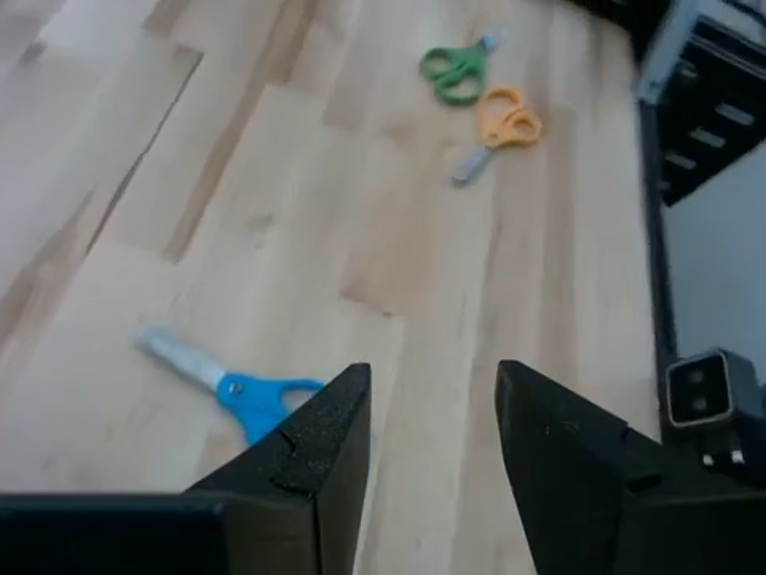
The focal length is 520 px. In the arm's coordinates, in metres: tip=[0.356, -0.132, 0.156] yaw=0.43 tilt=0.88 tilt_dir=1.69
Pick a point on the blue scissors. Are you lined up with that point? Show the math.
Blue scissors: pixel (249, 396)
Where the gripper would land if it went straight down: (292, 480)
Error right in the image ~ -0.025 m
Error up in the image ~ 0.038 m
Image right, in the arm's axes = (cos(yaw), sin(yaw)) = (cos(0.43), sin(0.43)) = (0.909, 0.417)
Image up, in the arm's axes = (-sin(yaw), cos(yaw)) = (-0.417, 0.909)
Move = error right * image right + error up * image up = -0.025 * (0.909, 0.417) + 0.038 * (-0.417, 0.909) = (-0.039, 0.024) m
Target = tip + move = (0.356, -0.132) + (-0.039, 0.024) = (0.317, -0.108) m
Distance to move = sqrt((-0.039)**2 + 0.024**2) = 0.046 m
Lined up (within 0.02 m)? 0.046 >= 0.02, so no
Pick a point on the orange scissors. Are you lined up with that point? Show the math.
Orange scissors: pixel (508, 122)
Where the gripper would land if it went straight down: (292, 480)
Error right in the image ~ 0.148 m
Error up in the image ~ 0.277 m
Image right, in the arm's axes = (cos(yaw), sin(yaw)) = (cos(0.43), sin(0.43)) = (0.909, 0.417)
Image up, in the arm's axes = (-sin(yaw), cos(yaw)) = (-0.417, 0.909)
Move = error right * image right + error up * image up = 0.148 * (0.909, 0.417) + 0.277 * (-0.417, 0.909) = (0.019, 0.314) m
Target = tip + move = (0.356, -0.132) + (0.019, 0.314) = (0.375, 0.182) m
Distance to move = sqrt(0.019**2 + 0.314**2) = 0.315 m
Lined up (within 0.02 m)? 0.315 >= 0.02, so no
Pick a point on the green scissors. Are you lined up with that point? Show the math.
Green scissors: pixel (452, 66)
Where the gripper would land if it went straight down: (292, 480)
Error right in the image ~ 0.102 m
Error up in the image ~ 0.326 m
Image right, in the arm's axes = (cos(yaw), sin(yaw)) = (cos(0.43), sin(0.43)) = (0.909, 0.417)
Image up, in the arm's axes = (-sin(yaw), cos(yaw)) = (-0.417, 0.909)
Move = error right * image right + error up * image up = 0.102 * (0.909, 0.417) + 0.326 * (-0.417, 0.909) = (-0.043, 0.339) m
Target = tip + move = (0.356, -0.132) + (-0.043, 0.339) = (0.313, 0.207) m
Distance to move = sqrt((-0.043)**2 + 0.339**2) = 0.342 m
Lined up (within 0.02 m)? 0.342 >= 0.02, so no
